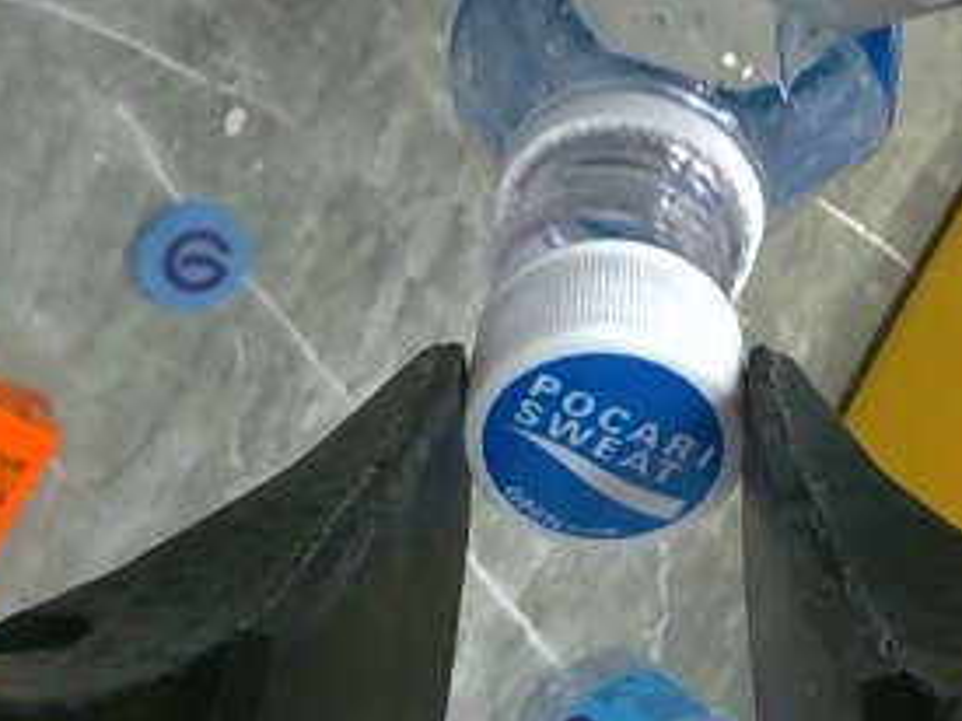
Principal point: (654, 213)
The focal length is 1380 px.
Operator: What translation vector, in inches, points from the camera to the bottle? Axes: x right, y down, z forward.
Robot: (-0.1, 0.0, 6.0)
